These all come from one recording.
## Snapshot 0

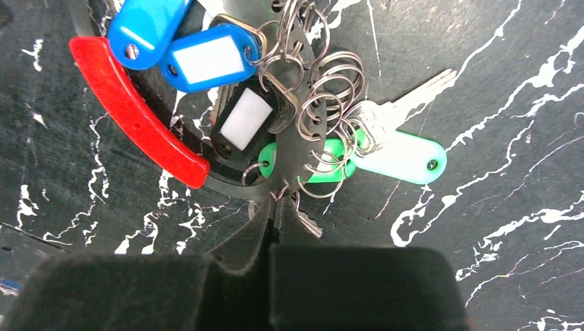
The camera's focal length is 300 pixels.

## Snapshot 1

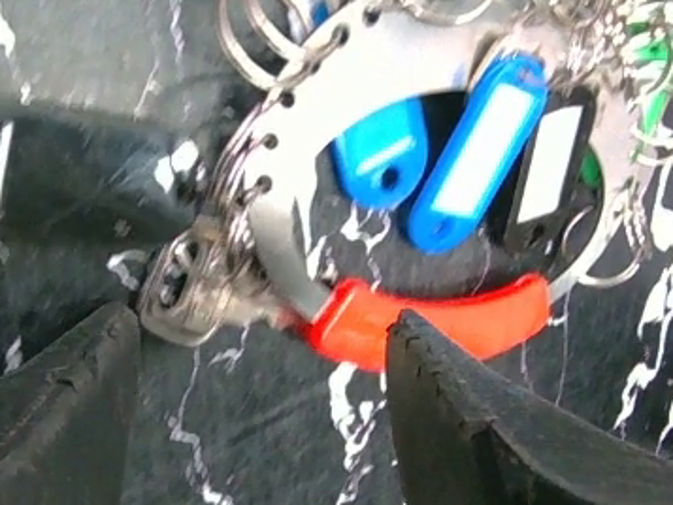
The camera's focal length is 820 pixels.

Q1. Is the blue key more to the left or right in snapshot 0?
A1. left

